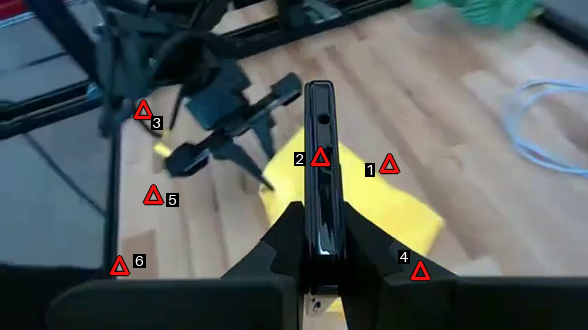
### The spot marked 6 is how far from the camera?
Roughly 14.6 inches from the viewpoint.

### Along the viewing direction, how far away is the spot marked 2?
Around 3.5 inches.

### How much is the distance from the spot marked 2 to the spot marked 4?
The distance is about 1.6 inches.

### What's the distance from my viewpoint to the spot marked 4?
That's 2.4 inches.

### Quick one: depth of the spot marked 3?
21.2 inches, roughly.

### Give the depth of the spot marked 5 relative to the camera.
That's 16.7 inches.

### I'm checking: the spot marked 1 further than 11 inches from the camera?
Yes.

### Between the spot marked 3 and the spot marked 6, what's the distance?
approx 11.3 inches

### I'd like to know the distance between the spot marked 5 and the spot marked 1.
Somewhere around 12.9 inches.

